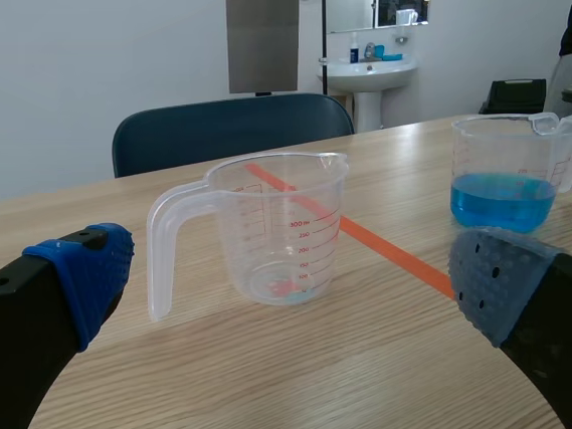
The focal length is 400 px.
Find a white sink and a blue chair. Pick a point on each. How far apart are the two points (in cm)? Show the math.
White sink: at (366, 73), depth ≈ 202.4 cm
Blue chair: at (231, 132), depth ≈ 72.3 cm
Offset in the image plane ≈ 92.6 cm
Depth offset = 202.4 - 72.3 = 130.1 cm
Distance = √(offset in the image plane² + depth offset²) = √(92.6² + 130.1²) = 159.7 cm
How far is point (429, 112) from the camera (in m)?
2.253
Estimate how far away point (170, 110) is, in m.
0.703
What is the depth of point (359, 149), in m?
0.632
